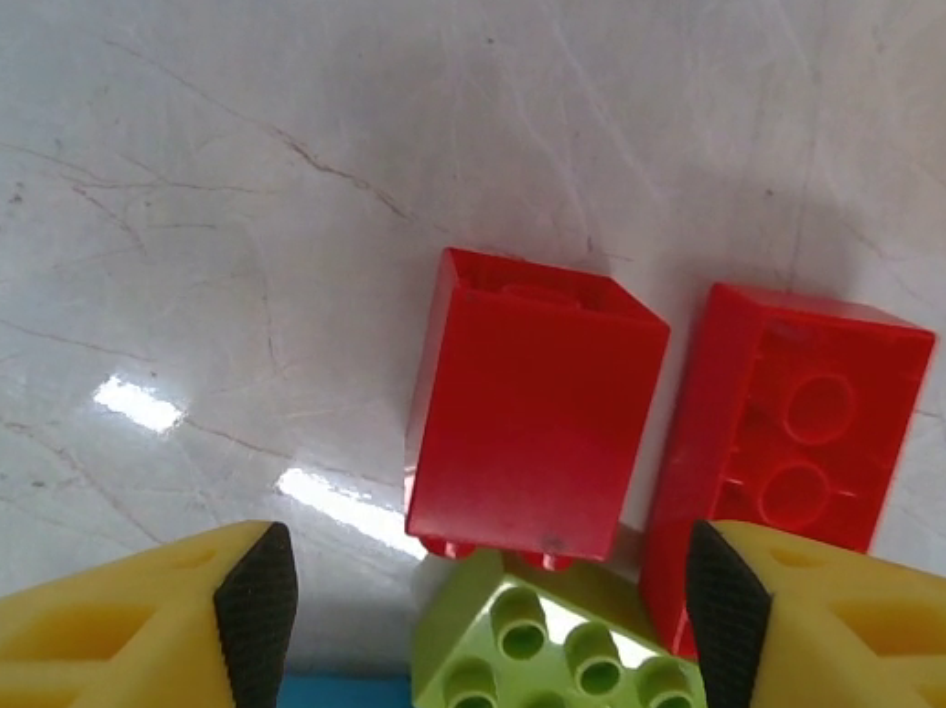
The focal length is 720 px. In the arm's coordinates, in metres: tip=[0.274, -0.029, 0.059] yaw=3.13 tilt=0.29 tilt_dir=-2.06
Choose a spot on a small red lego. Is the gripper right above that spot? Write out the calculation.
Small red lego: pixel (798, 396)
Spot straight below the gripper: (479, 511)
Error right in the image ~ 0.054 m
Error up in the image ~ 0.012 m
Image right, in the arm's axes = (cos(yaw), sin(yaw)) = (cos(3.13), sin(3.13)) = (-1.000, 0.012)
Image up, in the arm's axes = (-sin(yaw), cos(yaw)) = (-0.012, -1.000)
Move = error right * image right + error up * image up = 0.054 * (-1.000, 0.012) + 0.012 * (-0.012, -1.000) = (-0.054, -0.011) m
Target = tip + move = (0.274, -0.029) + (-0.054, -0.011) = (0.220, -0.040) m
Distance to move = sqrt((-0.054)**2 + (-0.011)**2) = 0.055 m
Lined up (within 0.02 m)? 0.055 >= 0.02, so no
